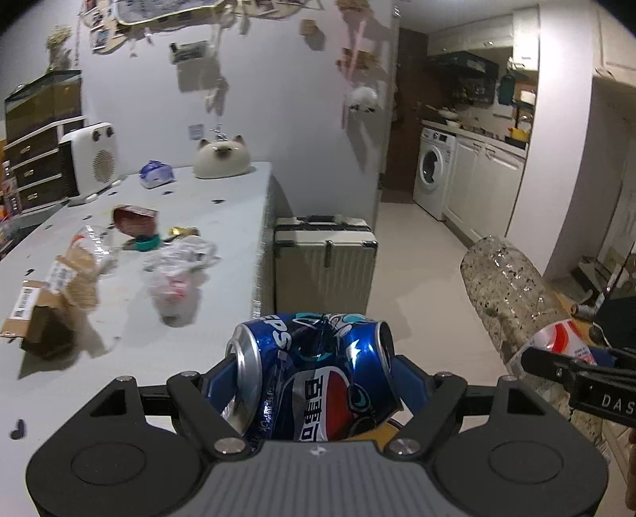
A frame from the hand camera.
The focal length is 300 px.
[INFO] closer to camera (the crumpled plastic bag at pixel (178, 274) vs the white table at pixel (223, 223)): the crumpled plastic bag
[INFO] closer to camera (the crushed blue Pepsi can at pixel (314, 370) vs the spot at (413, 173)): the crushed blue Pepsi can at pixel (314, 370)
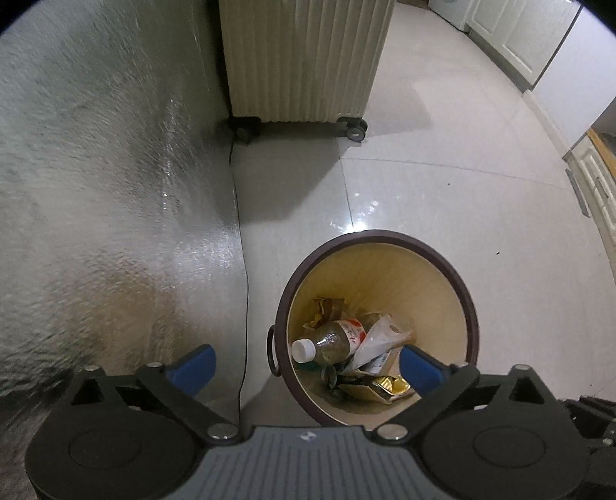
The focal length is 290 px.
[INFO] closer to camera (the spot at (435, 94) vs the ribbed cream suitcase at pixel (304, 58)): the ribbed cream suitcase at pixel (304, 58)
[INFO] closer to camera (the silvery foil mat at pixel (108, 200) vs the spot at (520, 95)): the silvery foil mat at pixel (108, 200)
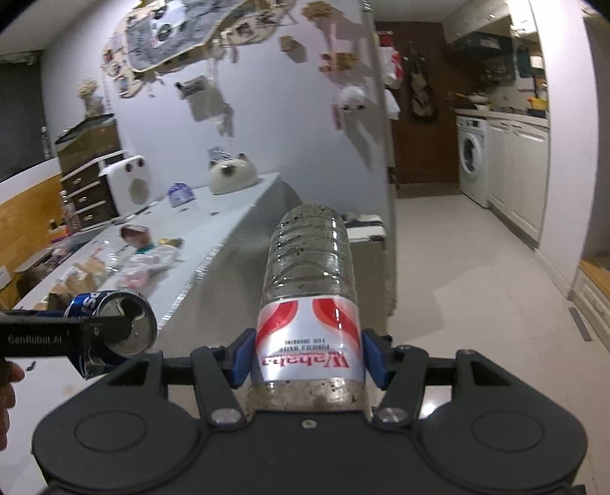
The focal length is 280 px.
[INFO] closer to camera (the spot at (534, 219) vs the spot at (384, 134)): the spot at (384, 134)
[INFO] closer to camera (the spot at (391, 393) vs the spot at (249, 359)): the spot at (391, 393)
